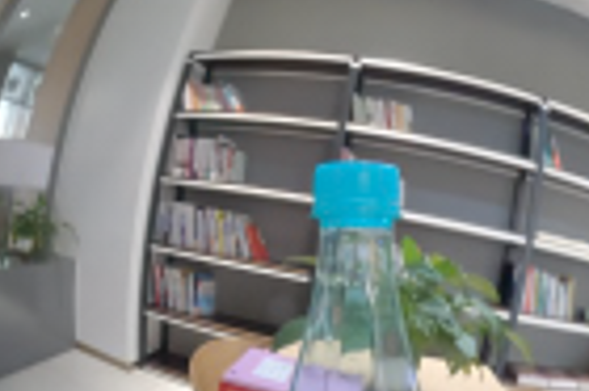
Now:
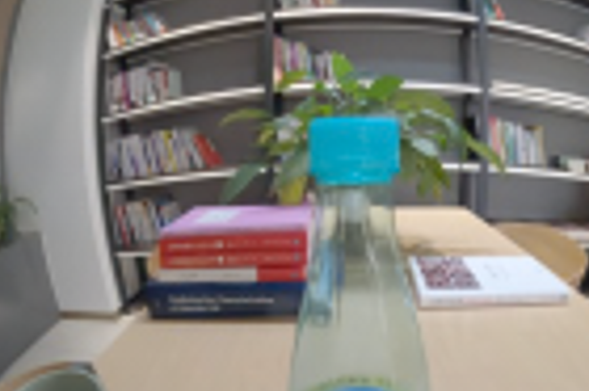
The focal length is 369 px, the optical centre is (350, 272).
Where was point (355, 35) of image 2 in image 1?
[418, 162]
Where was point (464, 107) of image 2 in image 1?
[506, 253]
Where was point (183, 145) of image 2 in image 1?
[233, 229]
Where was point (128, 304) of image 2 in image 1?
[144, 361]
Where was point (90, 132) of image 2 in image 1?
[147, 185]
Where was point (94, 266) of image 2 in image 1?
[120, 316]
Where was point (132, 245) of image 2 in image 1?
[162, 309]
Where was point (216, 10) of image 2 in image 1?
[293, 102]
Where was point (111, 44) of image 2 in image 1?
[186, 105]
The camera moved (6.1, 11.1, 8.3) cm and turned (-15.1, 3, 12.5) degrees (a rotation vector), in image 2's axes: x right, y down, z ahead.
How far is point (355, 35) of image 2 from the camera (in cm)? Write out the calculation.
Match in image 1: (418, 162)
Lens distortion: too large to triangulate
Depth: about 178.0 cm
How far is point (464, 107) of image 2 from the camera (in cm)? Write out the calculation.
Match in image 1: (506, 253)
Lens distortion: too large to triangulate
Depth: about 191.5 cm
